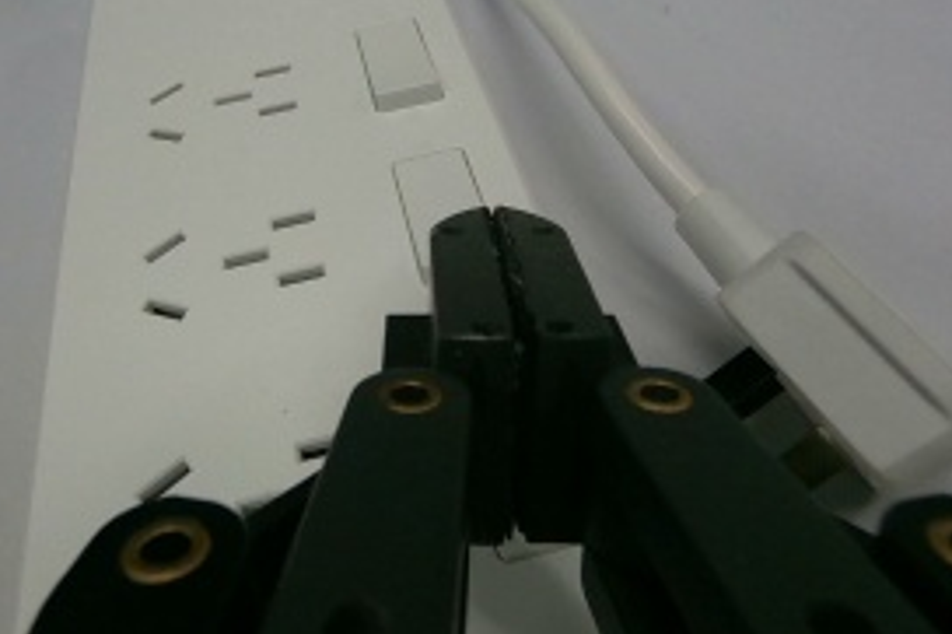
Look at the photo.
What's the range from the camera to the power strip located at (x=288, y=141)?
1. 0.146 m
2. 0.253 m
1. 0.146 m
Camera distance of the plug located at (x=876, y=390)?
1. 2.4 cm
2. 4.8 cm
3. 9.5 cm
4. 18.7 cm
3. 9.5 cm
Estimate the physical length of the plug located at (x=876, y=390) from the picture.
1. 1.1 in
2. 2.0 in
2. 2.0 in
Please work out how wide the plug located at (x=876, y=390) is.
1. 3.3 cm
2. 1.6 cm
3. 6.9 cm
2. 1.6 cm
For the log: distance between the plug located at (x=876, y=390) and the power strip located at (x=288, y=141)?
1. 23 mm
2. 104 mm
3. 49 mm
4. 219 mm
2. 104 mm
